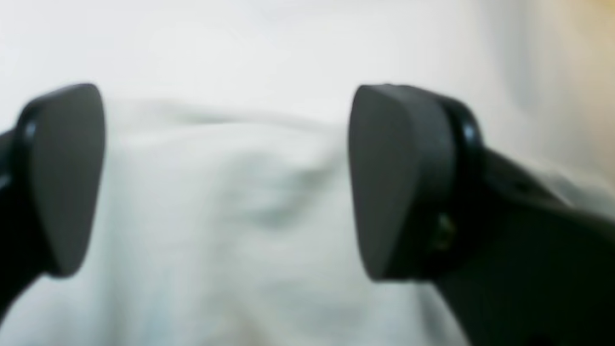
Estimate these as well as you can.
**Is pixel (42, 21) nearer the camera than pixel (475, 70) is? True or false?**
true

**Checking: how far is pixel (433, 119) from my camera right now? No need to be exact.**
79 millimeters

**Tell which is farther away: pixel (477, 68) or pixel (191, 20).**
pixel (477, 68)

**In this picture, how far from the camera is pixel (179, 138)? No need to be exact.**
224 millimeters

